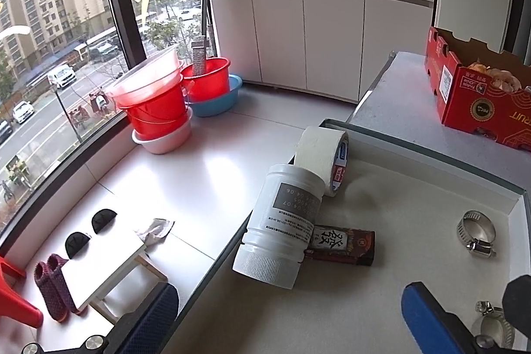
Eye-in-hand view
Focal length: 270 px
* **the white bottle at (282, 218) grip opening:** 3.8 centimeters
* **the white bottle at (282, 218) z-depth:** 15.0 centimeters
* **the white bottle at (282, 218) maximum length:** 6.9 centimeters
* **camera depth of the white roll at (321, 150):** 18.3 centimeters
